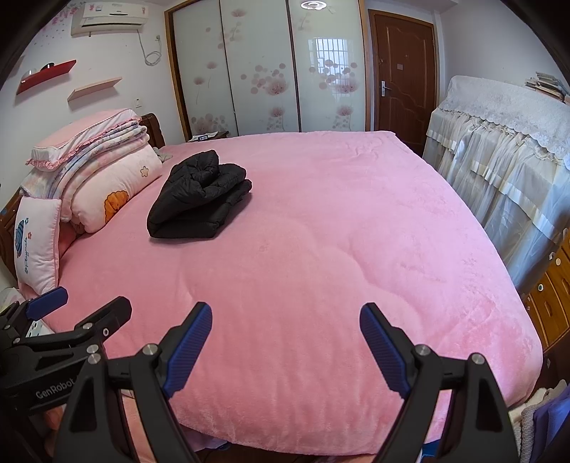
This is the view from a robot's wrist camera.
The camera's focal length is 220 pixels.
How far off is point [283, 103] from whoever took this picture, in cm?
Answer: approx. 193.5 cm
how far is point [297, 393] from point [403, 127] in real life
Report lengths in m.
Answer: approx. 3.199 m
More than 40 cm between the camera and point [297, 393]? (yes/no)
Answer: no
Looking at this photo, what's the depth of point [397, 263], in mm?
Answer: approx. 450 mm
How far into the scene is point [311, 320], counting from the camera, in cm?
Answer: approx. 37.9 cm
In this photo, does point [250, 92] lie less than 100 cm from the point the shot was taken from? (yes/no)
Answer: no
